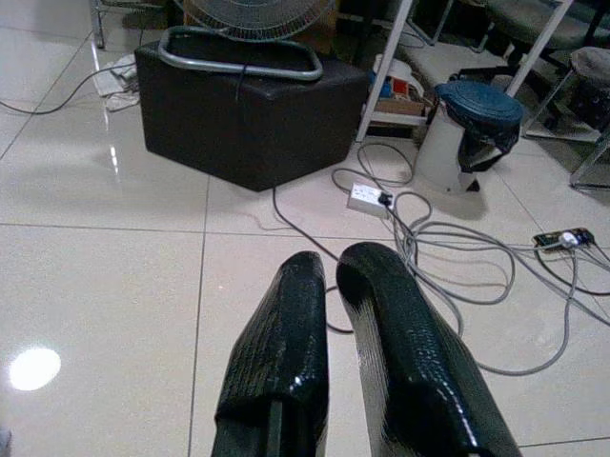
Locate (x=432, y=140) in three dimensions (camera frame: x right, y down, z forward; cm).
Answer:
(40.8, -29.3, 129.9)

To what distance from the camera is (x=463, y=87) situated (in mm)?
1225

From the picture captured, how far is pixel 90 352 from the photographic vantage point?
753 mm

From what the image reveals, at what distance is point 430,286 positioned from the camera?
1035 mm

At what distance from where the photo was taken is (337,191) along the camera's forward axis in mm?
1239

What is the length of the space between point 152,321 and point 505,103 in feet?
3.76

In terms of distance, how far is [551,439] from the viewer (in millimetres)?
807

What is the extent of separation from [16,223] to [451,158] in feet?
3.99

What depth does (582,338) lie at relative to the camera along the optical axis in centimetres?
101.2

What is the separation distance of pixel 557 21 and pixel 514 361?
1.07 m

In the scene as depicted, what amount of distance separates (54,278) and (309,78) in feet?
2.47

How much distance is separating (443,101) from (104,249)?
103.8 cm

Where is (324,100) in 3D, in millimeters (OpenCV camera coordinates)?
(43, -353, 1079)

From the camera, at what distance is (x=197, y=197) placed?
43.09 inches

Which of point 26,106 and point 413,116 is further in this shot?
point 413,116

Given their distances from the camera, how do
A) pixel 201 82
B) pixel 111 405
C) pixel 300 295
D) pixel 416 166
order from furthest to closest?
pixel 416 166 > pixel 201 82 > pixel 111 405 > pixel 300 295

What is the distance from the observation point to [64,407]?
0.68 metres

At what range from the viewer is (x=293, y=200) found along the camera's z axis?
1169mm

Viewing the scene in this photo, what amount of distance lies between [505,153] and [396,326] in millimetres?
1294

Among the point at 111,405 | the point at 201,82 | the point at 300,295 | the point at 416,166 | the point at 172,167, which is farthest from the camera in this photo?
the point at 416,166

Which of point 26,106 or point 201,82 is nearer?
point 201,82

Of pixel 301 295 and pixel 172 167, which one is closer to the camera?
pixel 301 295

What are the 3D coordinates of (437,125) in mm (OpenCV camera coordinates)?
(415, -333, 1260)
